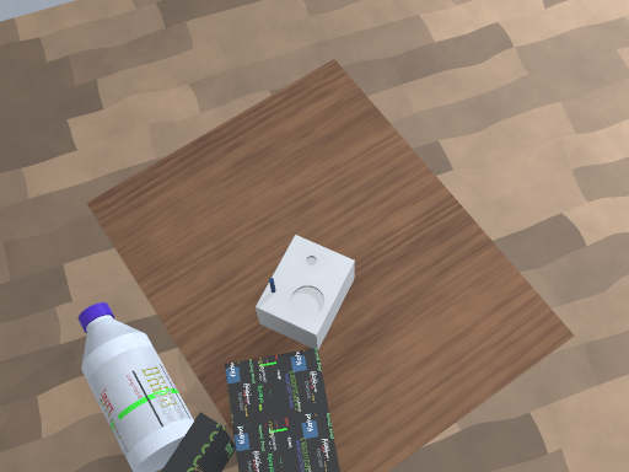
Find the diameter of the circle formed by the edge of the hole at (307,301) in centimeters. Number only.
3.1
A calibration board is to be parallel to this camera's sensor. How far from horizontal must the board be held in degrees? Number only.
25
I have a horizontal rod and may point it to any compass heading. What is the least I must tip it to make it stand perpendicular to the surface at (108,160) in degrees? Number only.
90
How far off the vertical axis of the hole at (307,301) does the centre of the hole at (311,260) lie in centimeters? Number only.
4.1
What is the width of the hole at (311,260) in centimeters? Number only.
1.0
